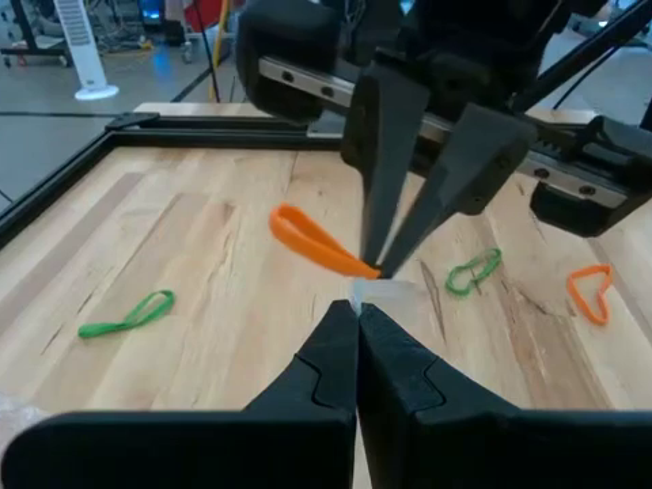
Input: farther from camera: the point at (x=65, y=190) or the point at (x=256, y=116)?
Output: the point at (x=256, y=116)
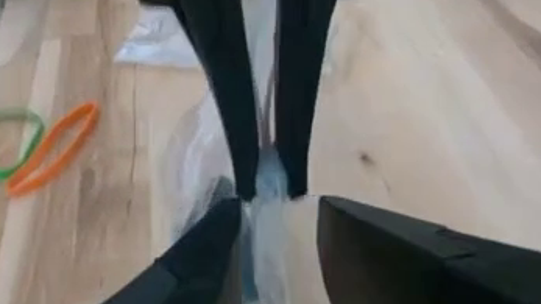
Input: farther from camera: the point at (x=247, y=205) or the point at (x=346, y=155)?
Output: the point at (x=346, y=155)
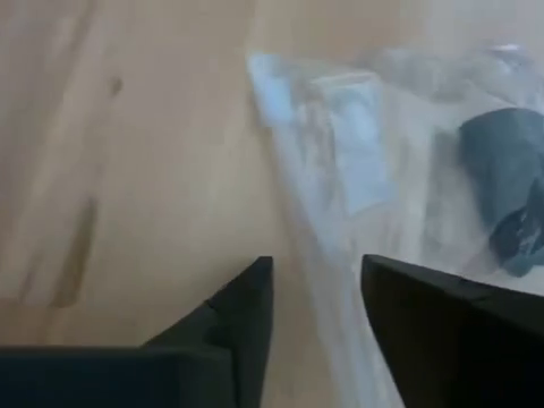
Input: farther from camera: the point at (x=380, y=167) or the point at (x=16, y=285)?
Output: the point at (x=380, y=167)
